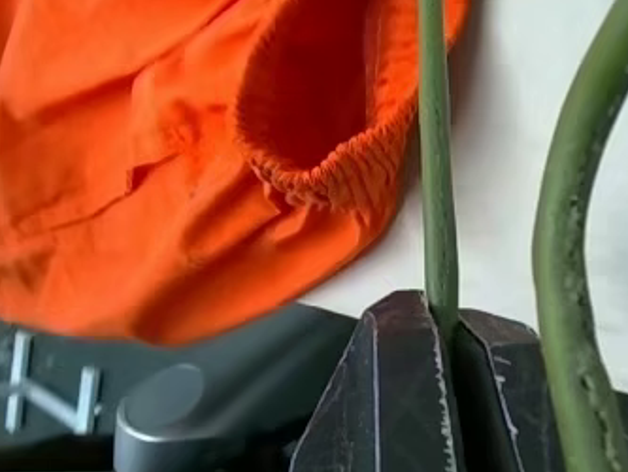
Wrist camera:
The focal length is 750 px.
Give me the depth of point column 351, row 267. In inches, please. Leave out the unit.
8.3
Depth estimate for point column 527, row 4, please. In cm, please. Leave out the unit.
17.6
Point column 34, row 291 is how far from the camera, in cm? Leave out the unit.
34.4
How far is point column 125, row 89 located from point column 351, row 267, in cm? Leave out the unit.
11.7
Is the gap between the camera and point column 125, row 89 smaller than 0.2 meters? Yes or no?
No
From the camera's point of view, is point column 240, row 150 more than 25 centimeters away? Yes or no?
No
